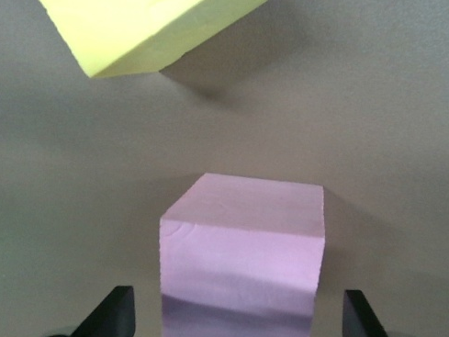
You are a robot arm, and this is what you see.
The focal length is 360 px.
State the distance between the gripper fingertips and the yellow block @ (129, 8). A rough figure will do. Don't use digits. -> thirteen centimetres
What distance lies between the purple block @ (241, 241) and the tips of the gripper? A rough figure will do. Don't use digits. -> five centimetres
